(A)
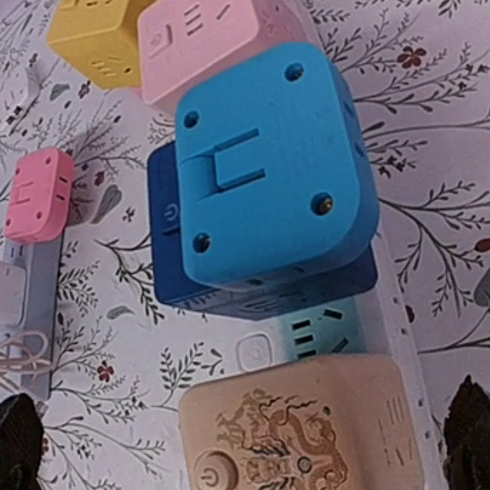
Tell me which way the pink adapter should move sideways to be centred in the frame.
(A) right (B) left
A

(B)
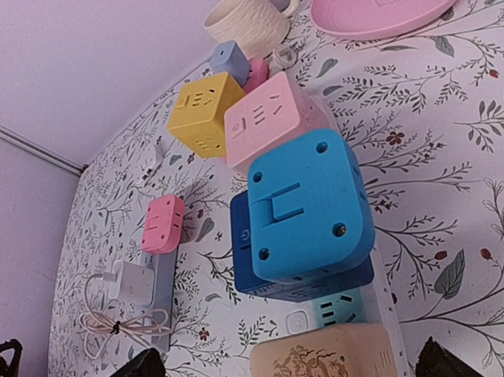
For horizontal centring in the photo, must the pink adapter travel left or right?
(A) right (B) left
A

